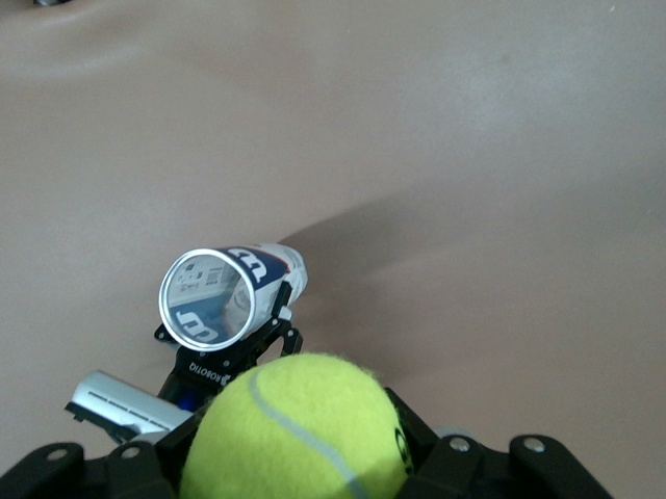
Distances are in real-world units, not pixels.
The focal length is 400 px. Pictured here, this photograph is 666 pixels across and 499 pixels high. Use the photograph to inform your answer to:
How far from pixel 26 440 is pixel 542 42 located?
85.5 centimetres

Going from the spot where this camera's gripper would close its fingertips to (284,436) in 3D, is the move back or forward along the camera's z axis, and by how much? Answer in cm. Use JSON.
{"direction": "back", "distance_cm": 7.1}

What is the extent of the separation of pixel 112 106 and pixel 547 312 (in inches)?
22.69

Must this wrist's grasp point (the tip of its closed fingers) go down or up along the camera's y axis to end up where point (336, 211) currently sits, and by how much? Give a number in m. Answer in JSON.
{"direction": "up", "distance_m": 0.107}

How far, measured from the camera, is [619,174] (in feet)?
1.447

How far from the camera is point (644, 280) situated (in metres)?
0.460

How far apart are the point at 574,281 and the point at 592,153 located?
0.146 metres

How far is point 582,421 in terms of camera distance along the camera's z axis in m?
0.501

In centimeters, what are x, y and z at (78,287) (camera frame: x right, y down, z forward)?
(-34.1, 4.8, 53.0)

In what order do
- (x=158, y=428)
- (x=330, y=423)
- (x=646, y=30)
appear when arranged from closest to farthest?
(x=330, y=423)
(x=158, y=428)
(x=646, y=30)

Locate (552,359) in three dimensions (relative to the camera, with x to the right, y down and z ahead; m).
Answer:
(0.265, 0.133, 0.490)

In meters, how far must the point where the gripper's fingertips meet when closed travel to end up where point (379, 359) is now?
0.362

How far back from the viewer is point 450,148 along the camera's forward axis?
453 mm

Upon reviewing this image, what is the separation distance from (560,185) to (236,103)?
0.380 meters

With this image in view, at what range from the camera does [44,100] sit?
484 mm

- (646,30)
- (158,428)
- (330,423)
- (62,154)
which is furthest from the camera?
(62,154)

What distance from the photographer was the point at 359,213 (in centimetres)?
47.8

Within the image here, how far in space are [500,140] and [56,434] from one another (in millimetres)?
718

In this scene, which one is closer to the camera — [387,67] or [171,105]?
[387,67]

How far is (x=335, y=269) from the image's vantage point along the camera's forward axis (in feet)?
1.619

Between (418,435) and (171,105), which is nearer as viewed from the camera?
(418,435)

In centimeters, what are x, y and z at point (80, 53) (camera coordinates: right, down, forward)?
(-29.9, -23.2, 46.8)

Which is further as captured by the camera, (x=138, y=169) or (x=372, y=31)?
(x=138, y=169)

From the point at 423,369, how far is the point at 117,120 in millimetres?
485

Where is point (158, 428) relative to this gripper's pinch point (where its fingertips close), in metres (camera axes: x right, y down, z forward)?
(-0.119, 0.071, 0.130)

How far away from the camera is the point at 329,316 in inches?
19.91

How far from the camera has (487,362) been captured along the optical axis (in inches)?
19.61
